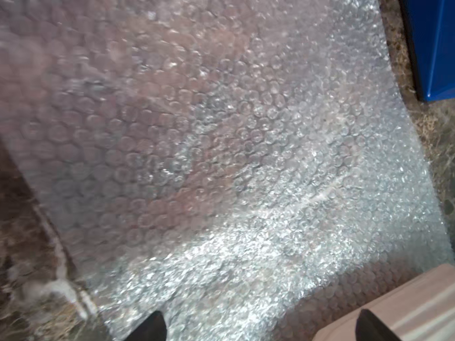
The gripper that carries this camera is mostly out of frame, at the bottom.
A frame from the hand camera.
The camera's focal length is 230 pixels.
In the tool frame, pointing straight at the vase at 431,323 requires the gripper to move down.
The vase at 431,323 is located 15.4 cm from the end effector's fingertips.
